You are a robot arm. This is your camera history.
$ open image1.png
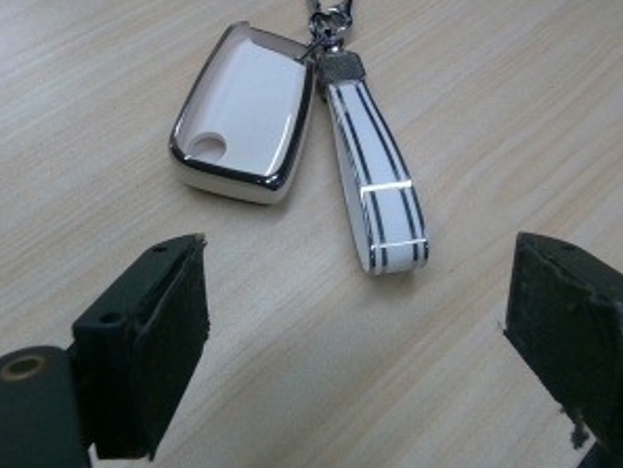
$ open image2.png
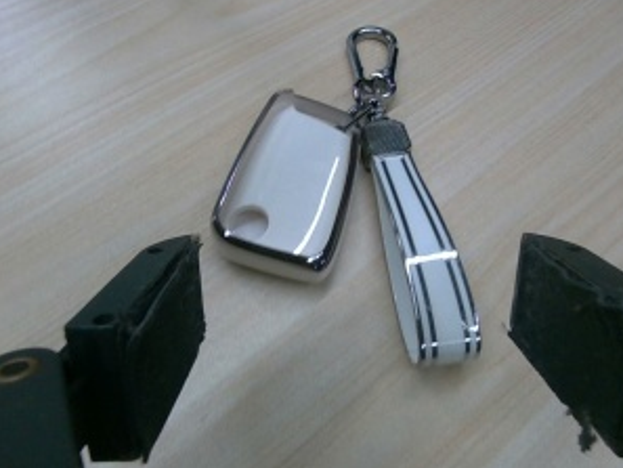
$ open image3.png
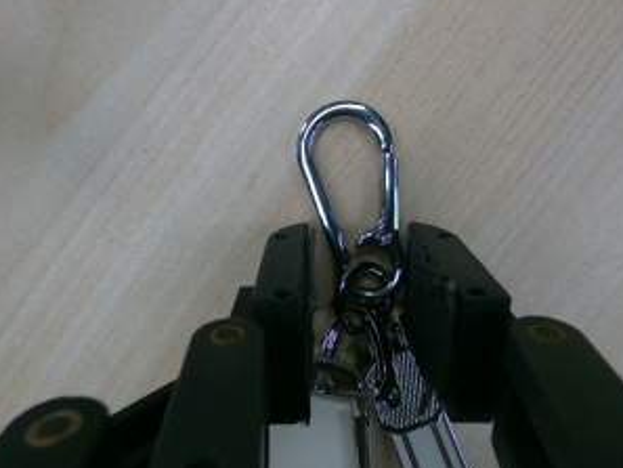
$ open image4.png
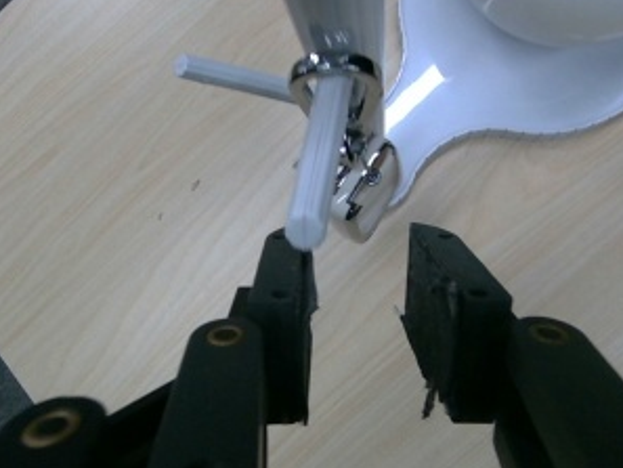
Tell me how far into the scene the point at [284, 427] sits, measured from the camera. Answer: The camera is 11.7 inches from the point at [284, 427].
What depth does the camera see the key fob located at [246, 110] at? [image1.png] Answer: The key fob located at [246, 110] sits about 6.0 inches away.
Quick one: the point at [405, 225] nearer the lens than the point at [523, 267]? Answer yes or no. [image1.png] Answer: No
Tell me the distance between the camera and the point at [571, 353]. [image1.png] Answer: Its depth is about 3.0 inches.
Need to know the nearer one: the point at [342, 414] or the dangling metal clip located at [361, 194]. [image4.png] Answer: It's the dangling metal clip located at [361, 194].
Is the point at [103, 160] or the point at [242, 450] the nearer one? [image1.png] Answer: That's the point at [242, 450].
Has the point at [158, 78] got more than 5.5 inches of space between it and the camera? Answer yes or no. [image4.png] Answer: Yes
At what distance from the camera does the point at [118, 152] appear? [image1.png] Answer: The point at [118, 152] sits about 6.3 inches away.
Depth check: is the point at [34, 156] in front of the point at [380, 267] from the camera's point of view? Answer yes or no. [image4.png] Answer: No
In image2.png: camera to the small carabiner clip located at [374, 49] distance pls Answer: It's 7.9 inches away.
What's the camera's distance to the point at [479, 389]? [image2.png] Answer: I'd say 5.2 inches.
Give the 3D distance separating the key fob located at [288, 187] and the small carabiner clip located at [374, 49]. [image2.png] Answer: Estimated: 3.6 inches.
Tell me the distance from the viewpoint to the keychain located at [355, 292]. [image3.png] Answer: Approximately 3.6 inches.
